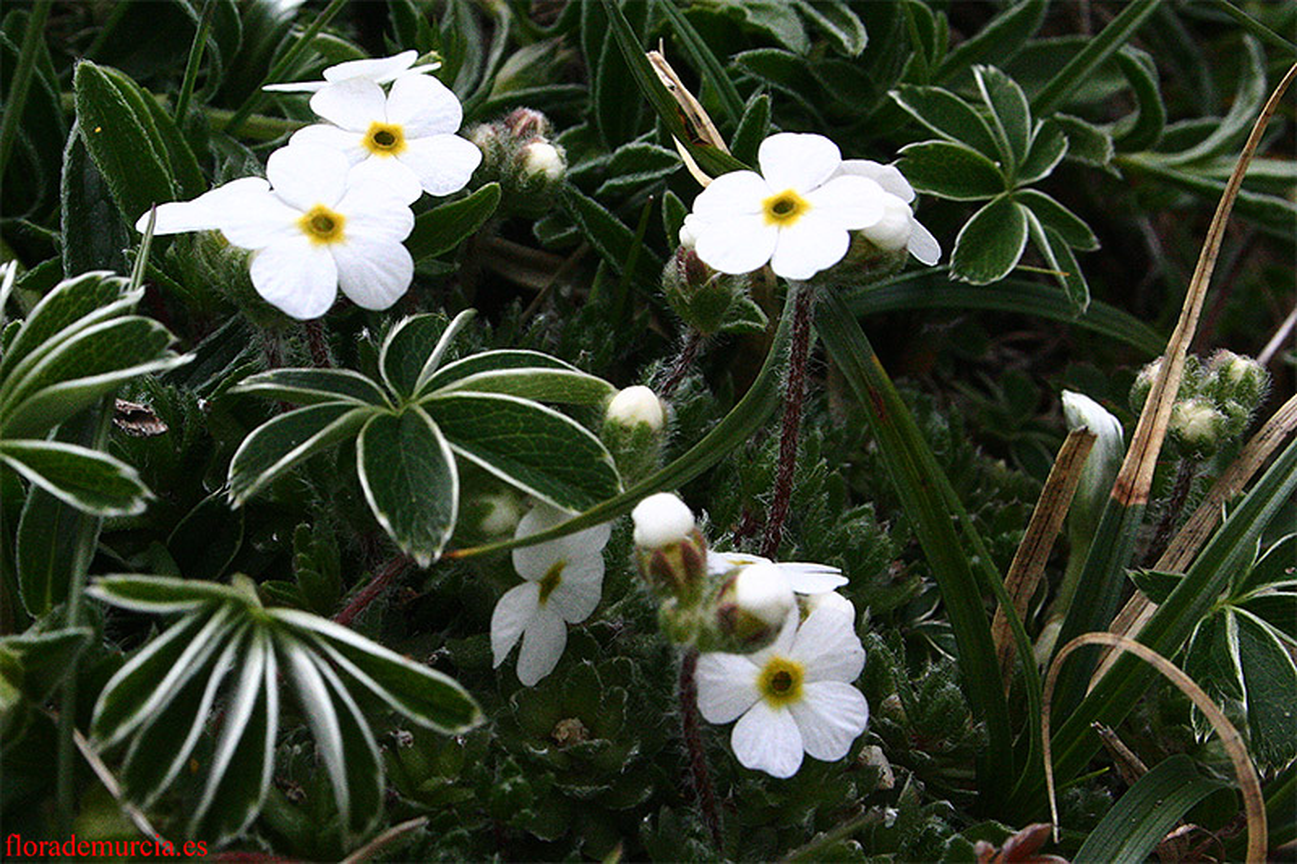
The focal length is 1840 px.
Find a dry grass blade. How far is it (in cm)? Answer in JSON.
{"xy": [1040, 540], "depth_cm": 11.9}
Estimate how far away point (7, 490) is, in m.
0.106
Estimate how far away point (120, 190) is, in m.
0.119
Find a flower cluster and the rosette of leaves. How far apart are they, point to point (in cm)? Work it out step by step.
Flower cluster: at (341, 190), depth: about 10.3 cm
Rosette of leaves: at (250, 699), depth: about 8.8 cm
Gap in the image plane: about 2.6 cm
Depth gap = 10.3 - 8.8 = 1.5 cm
Distance = sqrt(gap in the image plane^2 + depth gap^2) = sqrt(2.6^2 + 1.5^2) = 3.0 cm
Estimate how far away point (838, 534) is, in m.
0.121
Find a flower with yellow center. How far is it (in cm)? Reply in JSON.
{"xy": [308, 232], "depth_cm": 10.2}
